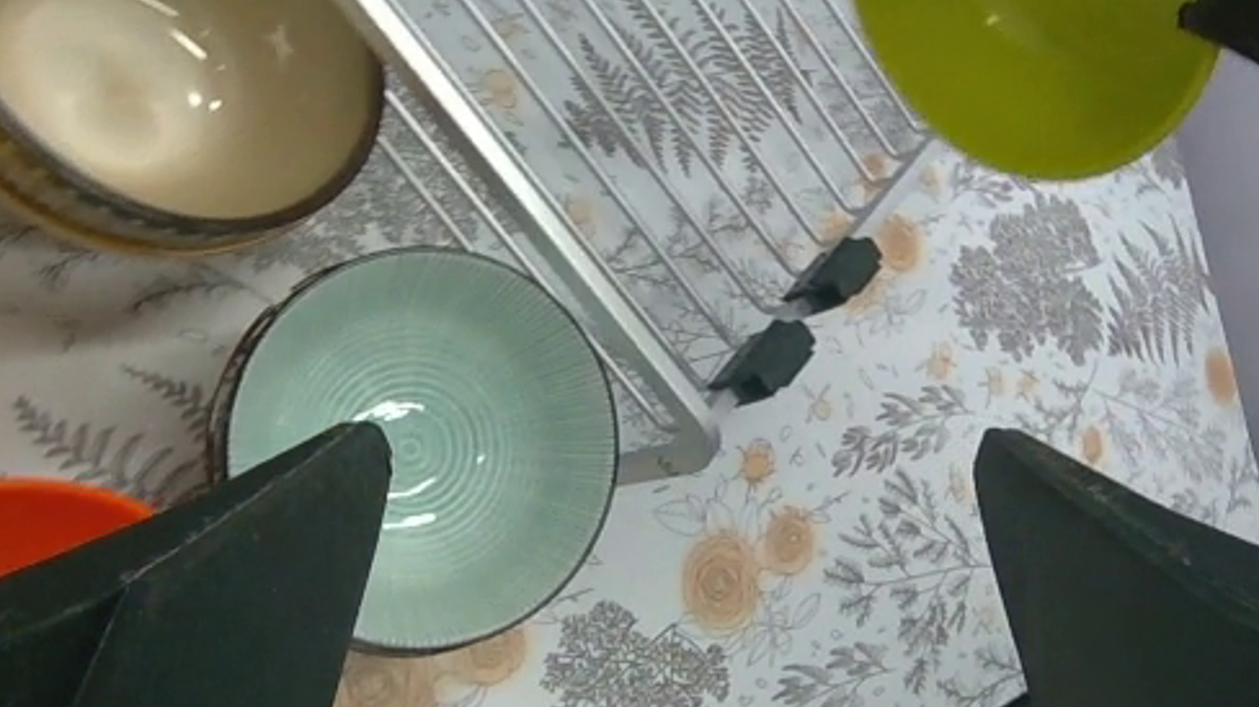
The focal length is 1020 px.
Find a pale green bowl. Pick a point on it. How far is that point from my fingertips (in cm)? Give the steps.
Where the fingertips would meet: pixel (680, 449), depth ~ 14.9 cm
Pale green bowl: pixel (437, 344), depth ~ 30.6 cm
Ahead = object depth - fingertip depth = 30.6 - 14.9 = 15.7 cm
Right of the fingertips ~ -7.5 cm
Down from the fingertips ~ -1.3 cm
Distance = sqrt(ahead**2 + right**2 + down**2) = sqrt(15.7**2 + (-7.5)**2 + (-1.3)**2) = 17.4 cm
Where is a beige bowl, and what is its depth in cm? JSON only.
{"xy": [132, 58], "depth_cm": 28.5}
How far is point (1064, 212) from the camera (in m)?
0.624
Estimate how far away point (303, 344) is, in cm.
27.8
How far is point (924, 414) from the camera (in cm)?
51.6
